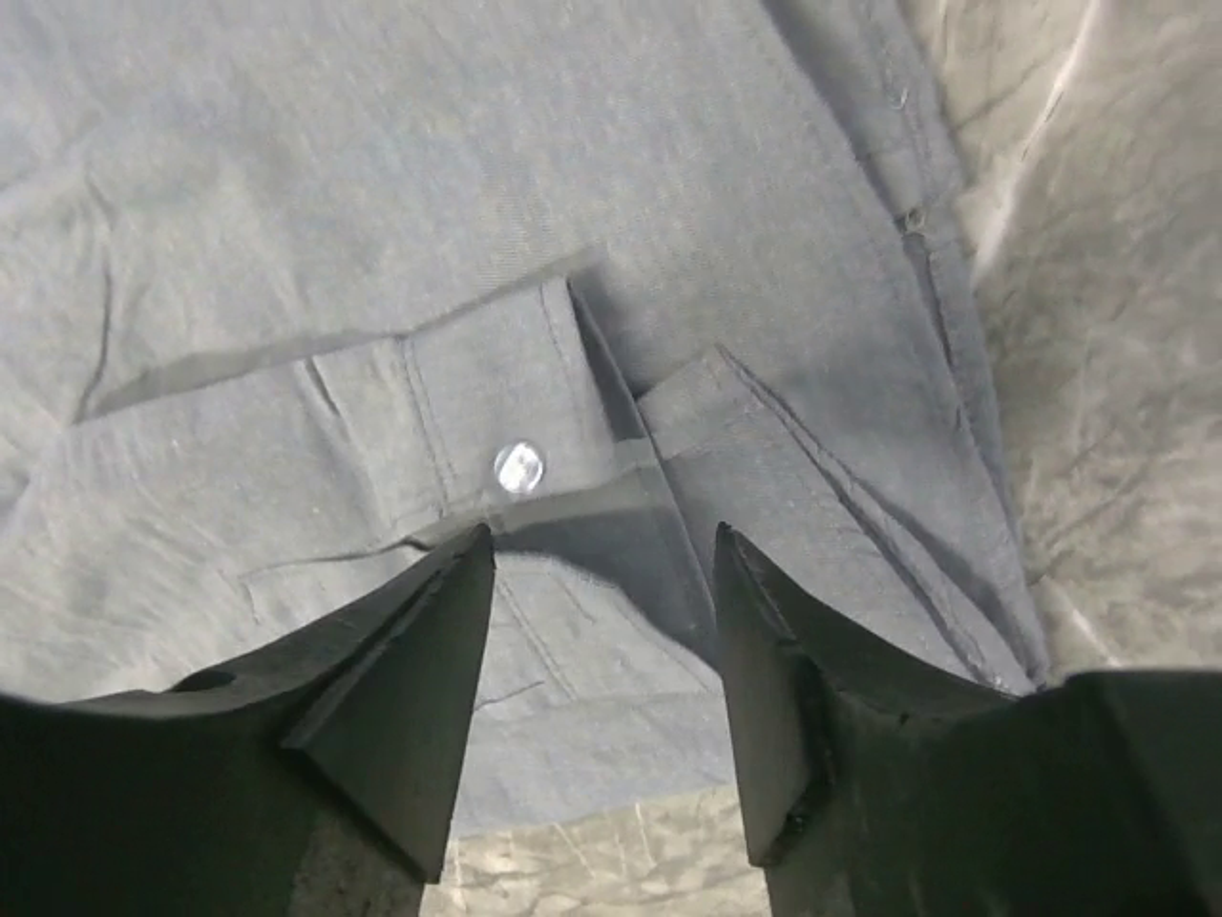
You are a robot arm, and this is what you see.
Could you tell me the width of the button?
=> Close to 0.014 m.
Straight-line distance, the cloth at (294, 218) to the button at (520, 463)?
=> About 0.089 m apart.
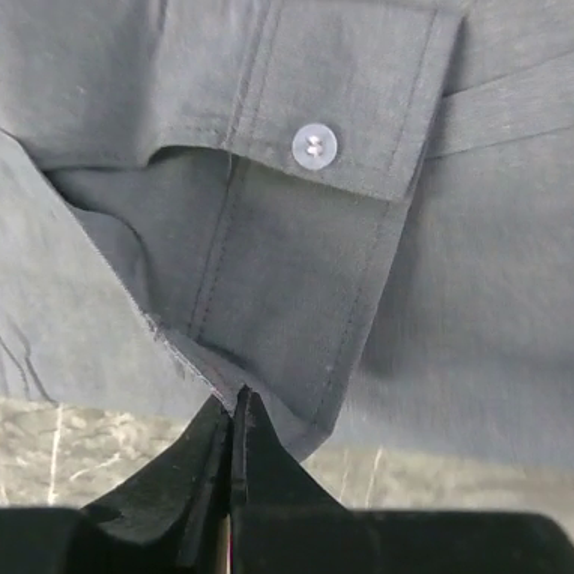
Straight-line distance, the cloth at (39, 191) to the button at (313, 145)?
=> About 0.114 m apart.
